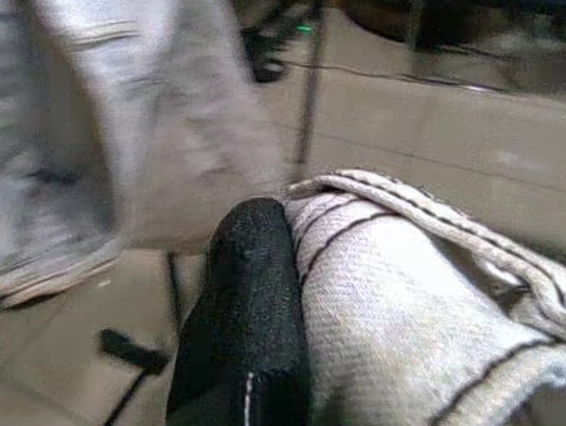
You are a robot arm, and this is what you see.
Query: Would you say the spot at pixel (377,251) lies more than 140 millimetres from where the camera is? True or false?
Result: False.
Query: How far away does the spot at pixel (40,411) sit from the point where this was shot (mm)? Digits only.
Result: 856
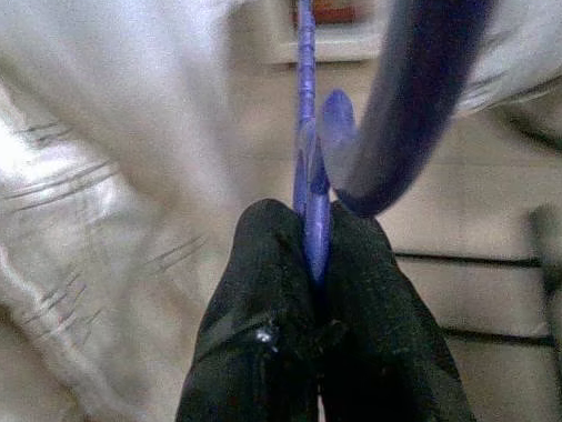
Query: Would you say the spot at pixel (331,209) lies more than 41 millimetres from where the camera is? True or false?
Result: True.
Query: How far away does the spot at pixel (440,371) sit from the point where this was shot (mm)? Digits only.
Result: 59
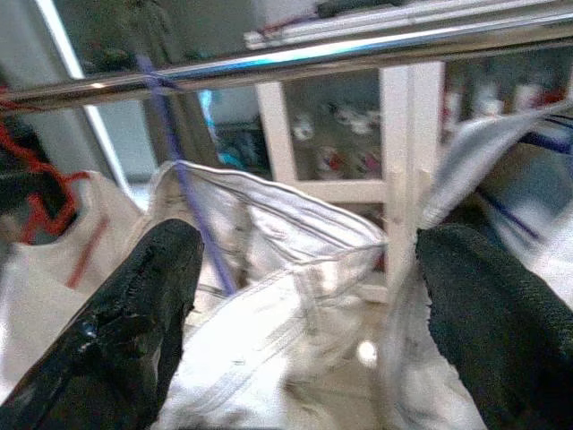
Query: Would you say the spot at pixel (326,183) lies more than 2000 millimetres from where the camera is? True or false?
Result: False.
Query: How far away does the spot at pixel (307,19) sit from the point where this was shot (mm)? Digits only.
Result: 817
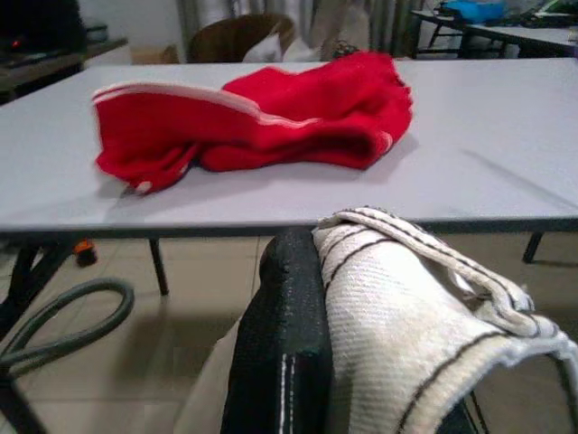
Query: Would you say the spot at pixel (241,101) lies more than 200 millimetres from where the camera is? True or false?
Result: True.
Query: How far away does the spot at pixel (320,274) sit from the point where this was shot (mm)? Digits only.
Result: 72
